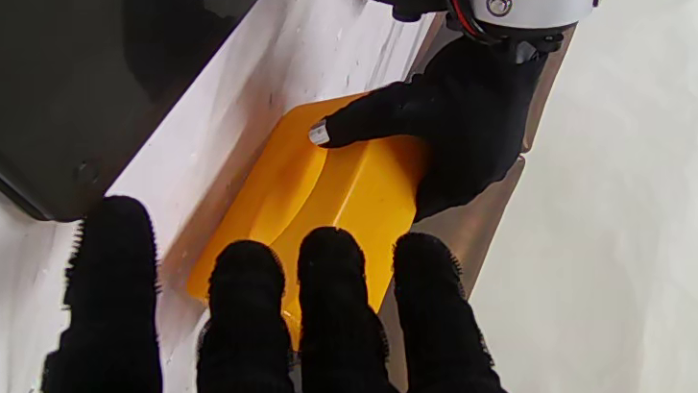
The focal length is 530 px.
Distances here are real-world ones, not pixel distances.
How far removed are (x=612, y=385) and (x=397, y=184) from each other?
394 mm

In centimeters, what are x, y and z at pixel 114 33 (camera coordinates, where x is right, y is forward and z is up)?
(-8.4, 18.4, 5.8)

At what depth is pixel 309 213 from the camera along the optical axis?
0.30m

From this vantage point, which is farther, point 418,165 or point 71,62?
point 418,165

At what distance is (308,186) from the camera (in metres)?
0.31

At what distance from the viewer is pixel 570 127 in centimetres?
68.8

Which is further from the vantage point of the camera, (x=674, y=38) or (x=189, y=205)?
(x=674, y=38)

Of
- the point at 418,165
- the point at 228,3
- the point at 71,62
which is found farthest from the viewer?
the point at 418,165

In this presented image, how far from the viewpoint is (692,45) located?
714 millimetres

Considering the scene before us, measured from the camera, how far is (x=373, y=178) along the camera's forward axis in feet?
1.01

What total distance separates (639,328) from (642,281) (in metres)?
0.05

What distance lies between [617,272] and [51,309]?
57.4 cm

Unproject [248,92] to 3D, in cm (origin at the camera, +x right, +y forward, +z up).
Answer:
(-6.5, 33.5, 6.7)

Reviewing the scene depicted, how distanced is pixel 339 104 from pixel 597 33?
0.57 metres

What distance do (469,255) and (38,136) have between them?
0.53 metres

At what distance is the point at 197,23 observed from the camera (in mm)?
225

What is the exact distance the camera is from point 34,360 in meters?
0.24

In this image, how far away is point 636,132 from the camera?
67.2 cm

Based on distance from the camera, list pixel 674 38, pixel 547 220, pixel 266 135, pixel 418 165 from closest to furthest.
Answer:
pixel 418 165 < pixel 266 135 < pixel 547 220 < pixel 674 38

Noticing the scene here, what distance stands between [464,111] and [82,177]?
0.19 m

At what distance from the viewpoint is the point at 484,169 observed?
1.009 ft

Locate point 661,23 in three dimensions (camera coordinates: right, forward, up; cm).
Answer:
(44.5, 73.8, 24.7)

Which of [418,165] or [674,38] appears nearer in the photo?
[418,165]
